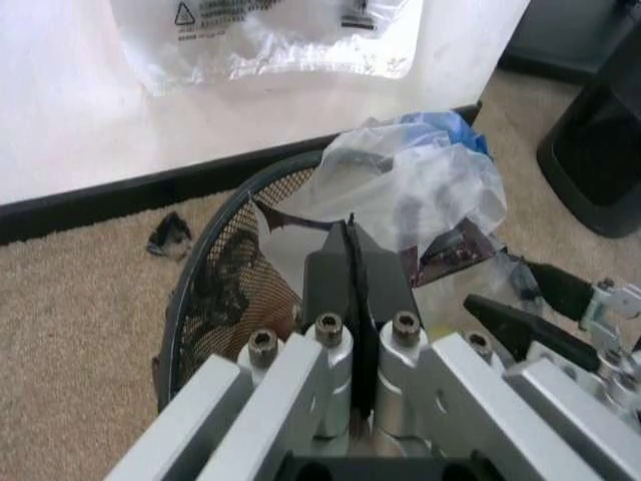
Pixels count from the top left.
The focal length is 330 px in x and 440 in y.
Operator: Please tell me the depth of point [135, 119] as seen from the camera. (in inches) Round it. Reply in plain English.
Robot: Depth: 16 inches.
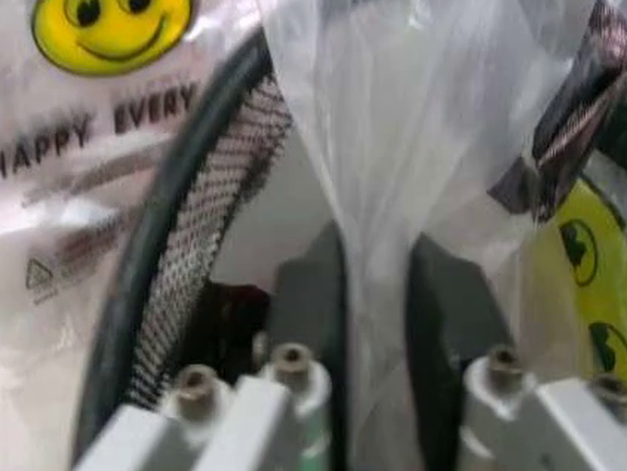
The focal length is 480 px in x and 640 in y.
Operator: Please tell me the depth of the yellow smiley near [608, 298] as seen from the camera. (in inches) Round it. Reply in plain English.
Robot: Depth: 7 inches.
